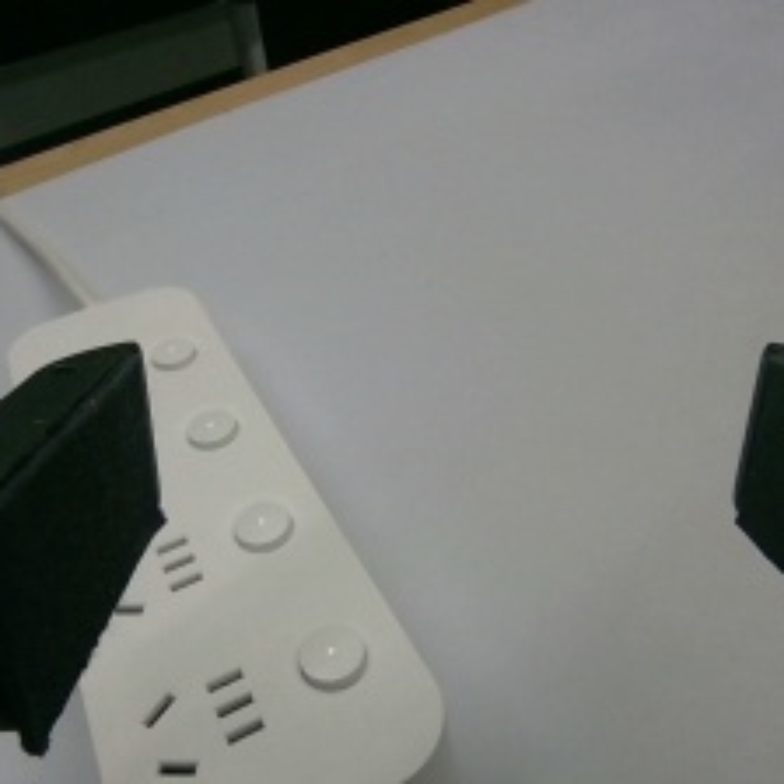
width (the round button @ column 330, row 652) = 14 mm.
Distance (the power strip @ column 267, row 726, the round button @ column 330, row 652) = 20 mm.
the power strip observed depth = 157 mm.
